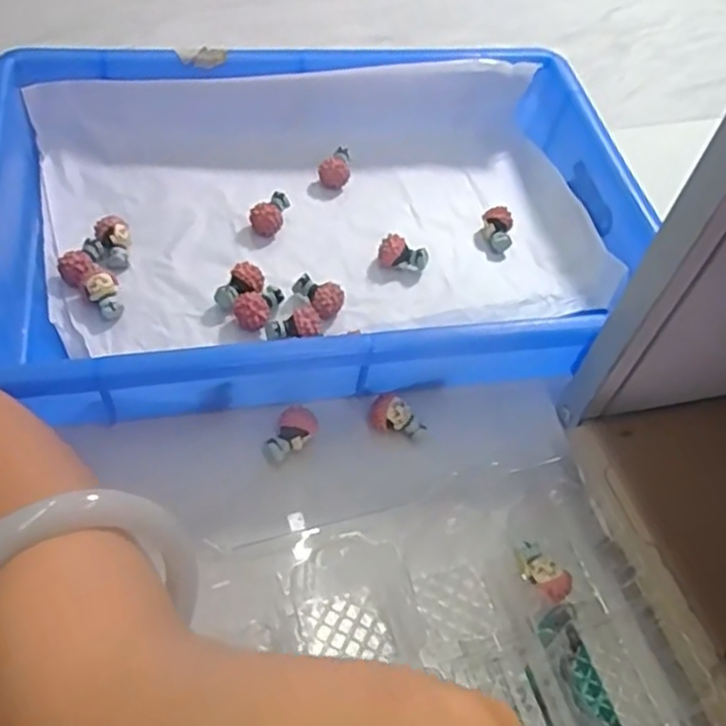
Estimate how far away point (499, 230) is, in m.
0.454
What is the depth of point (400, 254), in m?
0.429
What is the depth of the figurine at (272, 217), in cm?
44.5
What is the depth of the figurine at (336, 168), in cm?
47.9
